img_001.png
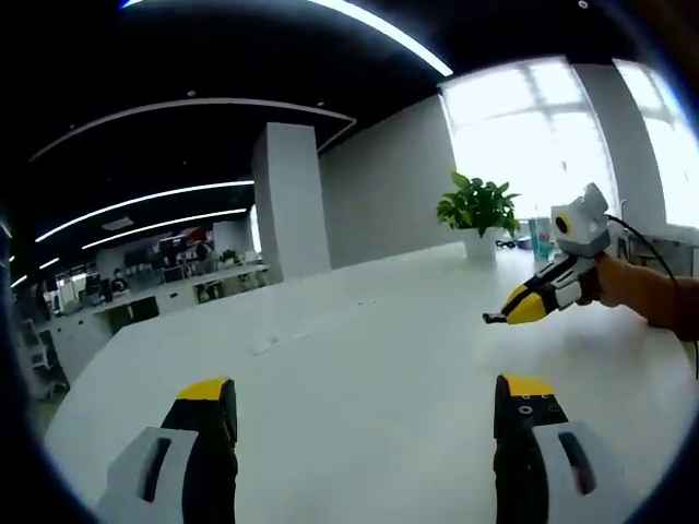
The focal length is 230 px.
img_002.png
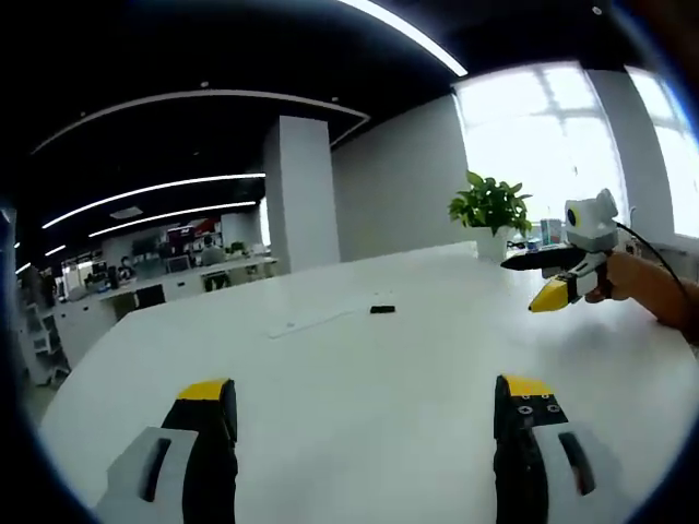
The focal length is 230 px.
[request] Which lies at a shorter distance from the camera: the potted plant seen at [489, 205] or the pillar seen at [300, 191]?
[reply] The potted plant is nearer.
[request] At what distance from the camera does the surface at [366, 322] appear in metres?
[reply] 0.35 m or so.
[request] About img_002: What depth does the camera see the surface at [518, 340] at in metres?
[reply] It's 0.22 m away.
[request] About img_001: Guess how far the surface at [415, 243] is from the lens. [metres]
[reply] I'd estimate 2.73 m.
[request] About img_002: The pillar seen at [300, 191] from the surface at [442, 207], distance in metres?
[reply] Best guess: 1.63 m.
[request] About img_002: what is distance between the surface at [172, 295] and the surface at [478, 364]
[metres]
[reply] Best guess: 2.14 m.
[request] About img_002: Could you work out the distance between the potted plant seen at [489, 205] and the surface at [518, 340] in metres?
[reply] Around 0.71 m, point to point.
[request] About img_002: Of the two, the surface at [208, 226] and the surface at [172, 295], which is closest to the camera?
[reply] The surface at [172, 295], it seems.
